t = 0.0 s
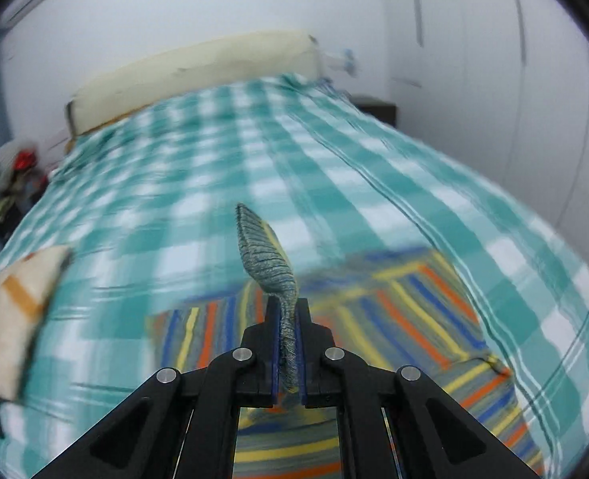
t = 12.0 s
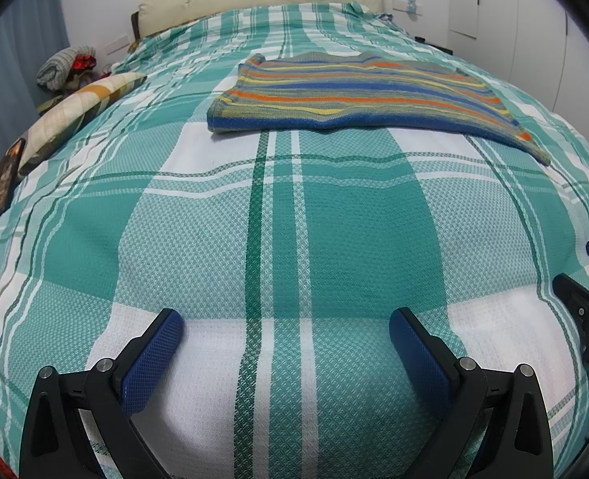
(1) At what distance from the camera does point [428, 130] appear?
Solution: 167mm
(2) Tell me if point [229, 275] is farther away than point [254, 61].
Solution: no
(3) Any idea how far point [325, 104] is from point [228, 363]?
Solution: 205mm
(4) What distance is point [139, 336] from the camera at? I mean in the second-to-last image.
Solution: 247mm
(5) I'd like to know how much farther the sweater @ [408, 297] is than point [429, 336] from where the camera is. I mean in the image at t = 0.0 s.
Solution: 43mm
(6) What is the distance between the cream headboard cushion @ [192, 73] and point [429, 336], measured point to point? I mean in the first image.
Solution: 1483mm
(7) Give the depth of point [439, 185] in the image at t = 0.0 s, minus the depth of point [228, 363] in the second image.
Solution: 382mm
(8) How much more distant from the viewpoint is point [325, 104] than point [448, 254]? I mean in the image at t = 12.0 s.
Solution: 92mm
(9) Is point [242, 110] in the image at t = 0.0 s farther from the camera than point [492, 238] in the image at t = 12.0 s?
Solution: yes
